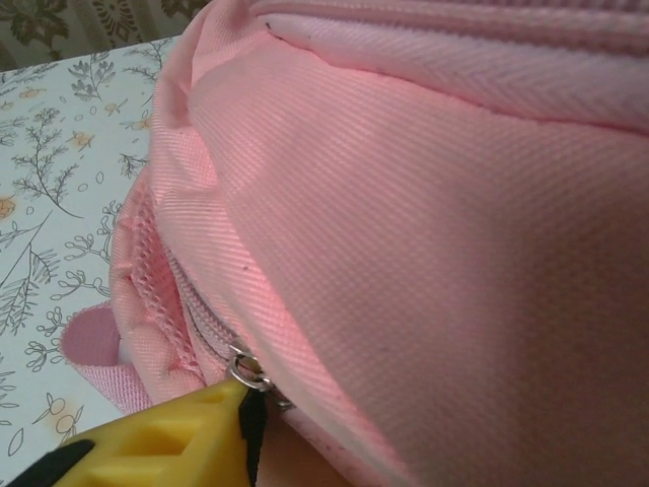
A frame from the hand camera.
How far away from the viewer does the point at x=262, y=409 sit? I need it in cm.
8.5 centimeters
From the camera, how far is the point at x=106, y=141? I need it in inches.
10.4 inches
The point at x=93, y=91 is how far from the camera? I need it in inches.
12.0 inches
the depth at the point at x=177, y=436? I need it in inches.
2.8 inches
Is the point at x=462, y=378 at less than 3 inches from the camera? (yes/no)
Yes
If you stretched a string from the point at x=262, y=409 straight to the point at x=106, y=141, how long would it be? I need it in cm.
24.7 centimeters
